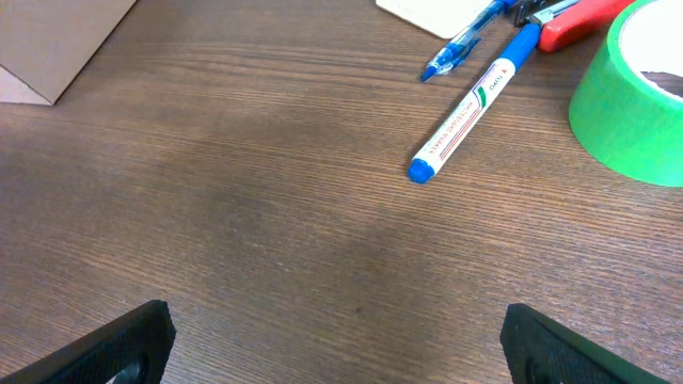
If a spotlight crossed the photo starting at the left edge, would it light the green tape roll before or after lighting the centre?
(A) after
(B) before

A

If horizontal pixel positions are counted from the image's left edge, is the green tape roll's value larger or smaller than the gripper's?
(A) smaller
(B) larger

B

